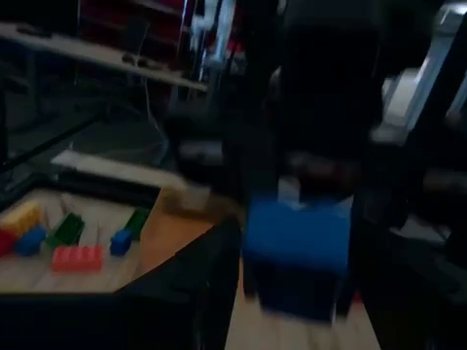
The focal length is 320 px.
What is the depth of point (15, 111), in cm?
296.0
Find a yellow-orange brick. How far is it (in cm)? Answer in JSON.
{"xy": [24, 218], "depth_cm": 49.2}
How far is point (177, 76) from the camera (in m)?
2.75
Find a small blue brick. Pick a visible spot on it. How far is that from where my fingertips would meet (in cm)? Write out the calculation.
Where the fingertips would meet: pixel (298, 232), depth ~ 11.0 cm
Small blue brick: pixel (122, 239), depth ~ 50.7 cm
Forward = object depth - fingertip depth = 50.7 - 11.0 = 39.7 cm
Right of the fingertips ~ -24.9 cm
Down from the fingertips ~ 8.1 cm
Distance = sqrt(forward**2 + right**2 + down**2) = sqrt(39.7**2 + (-24.9)**2 + 8.1**2) = 47.6 cm
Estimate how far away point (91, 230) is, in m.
0.54
